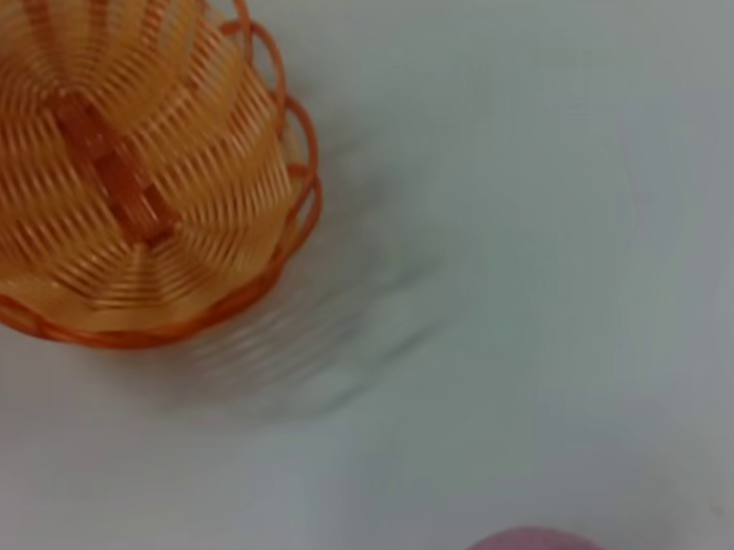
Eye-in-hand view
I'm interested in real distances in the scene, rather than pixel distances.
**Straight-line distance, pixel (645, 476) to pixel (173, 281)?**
about 15.6 cm

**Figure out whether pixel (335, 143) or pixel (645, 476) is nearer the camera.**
pixel (645, 476)

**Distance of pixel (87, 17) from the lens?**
about 30.0 cm

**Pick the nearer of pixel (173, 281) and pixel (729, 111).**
pixel (173, 281)

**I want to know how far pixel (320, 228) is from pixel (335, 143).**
about 3.8 cm

